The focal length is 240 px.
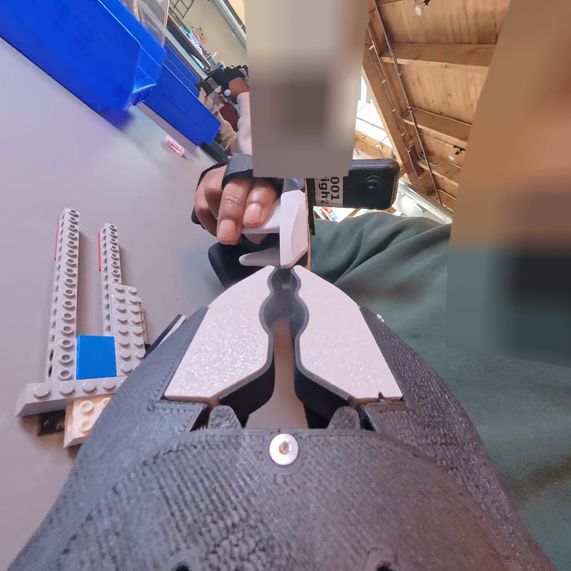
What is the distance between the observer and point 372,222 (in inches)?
14.86

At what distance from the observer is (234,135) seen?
91.9 cm

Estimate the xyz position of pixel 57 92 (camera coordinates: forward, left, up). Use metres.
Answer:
(0.274, 0.261, 0.221)

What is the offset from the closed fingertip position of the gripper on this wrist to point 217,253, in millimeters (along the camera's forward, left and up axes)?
(148, 82, 30)

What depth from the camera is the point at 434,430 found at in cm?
5.7

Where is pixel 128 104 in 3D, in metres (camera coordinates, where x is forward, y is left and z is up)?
(0.326, 0.214, 0.246)

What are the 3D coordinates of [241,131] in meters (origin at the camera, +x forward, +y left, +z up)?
(0.876, 0.159, 0.563)

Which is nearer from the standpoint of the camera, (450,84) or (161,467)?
(161,467)

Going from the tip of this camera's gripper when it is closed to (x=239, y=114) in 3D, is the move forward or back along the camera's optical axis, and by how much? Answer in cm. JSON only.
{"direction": "forward", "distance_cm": 74.1}

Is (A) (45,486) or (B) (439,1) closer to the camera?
(A) (45,486)

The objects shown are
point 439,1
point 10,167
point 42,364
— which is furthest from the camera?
point 439,1

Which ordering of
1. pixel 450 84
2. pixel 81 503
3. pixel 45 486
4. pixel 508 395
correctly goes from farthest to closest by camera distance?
pixel 450 84 > pixel 508 395 > pixel 45 486 > pixel 81 503

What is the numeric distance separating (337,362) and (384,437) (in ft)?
0.078

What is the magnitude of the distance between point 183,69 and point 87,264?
973 mm

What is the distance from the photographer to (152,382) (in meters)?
0.067

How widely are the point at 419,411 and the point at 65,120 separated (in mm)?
387

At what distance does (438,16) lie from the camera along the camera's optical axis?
306.9cm

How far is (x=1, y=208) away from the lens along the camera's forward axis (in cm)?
14.8

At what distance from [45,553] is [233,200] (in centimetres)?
15.7

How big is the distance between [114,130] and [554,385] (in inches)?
21.28

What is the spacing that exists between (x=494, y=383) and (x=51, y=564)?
0.884 ft

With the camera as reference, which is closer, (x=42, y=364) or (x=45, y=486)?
(x=45, y=486)

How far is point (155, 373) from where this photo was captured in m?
0.069

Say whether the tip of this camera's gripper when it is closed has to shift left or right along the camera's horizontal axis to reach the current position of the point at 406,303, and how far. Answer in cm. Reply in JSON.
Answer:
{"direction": "right", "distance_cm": 13.9}

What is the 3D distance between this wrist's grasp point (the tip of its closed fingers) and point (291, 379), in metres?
0.176

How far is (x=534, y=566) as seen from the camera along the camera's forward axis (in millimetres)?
39

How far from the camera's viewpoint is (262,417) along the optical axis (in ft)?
0.672
